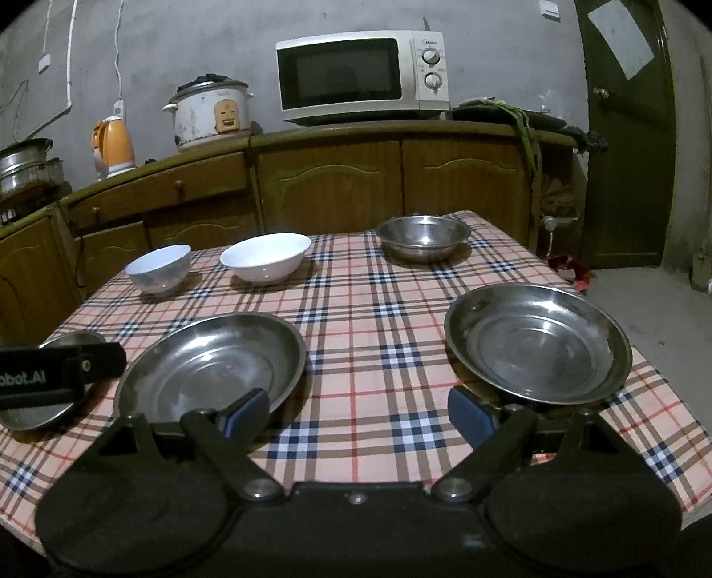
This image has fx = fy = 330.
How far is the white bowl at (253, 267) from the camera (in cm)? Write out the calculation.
True size ≈ 12.4 cm
Edges: (227, 267), (306, 250)
Apparent size = √((306 − 227)² + (267 − 250)²) = 81 px
Distance = focal length × true size / apparent size = 330 × 12.4 / 81 = 50.5 cm
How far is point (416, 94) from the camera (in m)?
0.747
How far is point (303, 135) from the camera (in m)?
0.744
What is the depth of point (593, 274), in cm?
144.7
